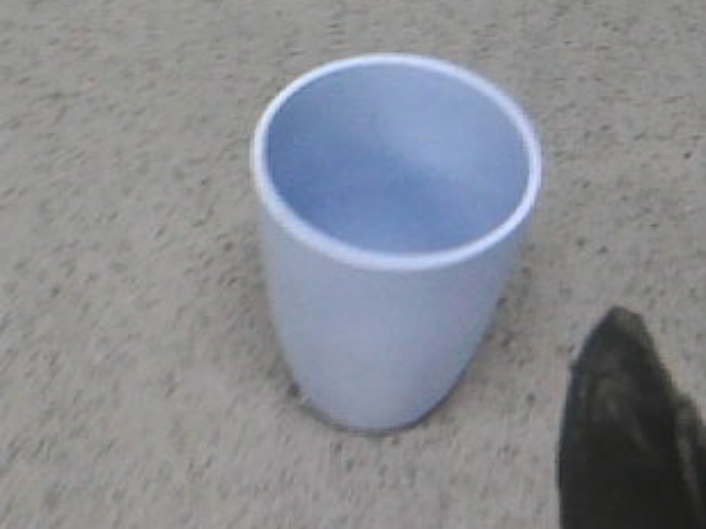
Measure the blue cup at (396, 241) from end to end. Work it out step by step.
True span ≈ 11.8 cm
Endpoints: (396, 56), (396, 427)
Span in the image = 427 - 56 = 371 px
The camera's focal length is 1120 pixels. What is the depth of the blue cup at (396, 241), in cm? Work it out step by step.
Depth = focal length · true span / span in the image = 1120 · 11.8 / 371 = 35.6 cm
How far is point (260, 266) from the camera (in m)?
0.415
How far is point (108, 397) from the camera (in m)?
0.376
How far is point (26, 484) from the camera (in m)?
0.354
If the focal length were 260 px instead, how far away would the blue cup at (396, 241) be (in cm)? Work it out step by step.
Depth = focal length · true span / span in the image = 260 · 11.8 / 371 = 8.3 cm
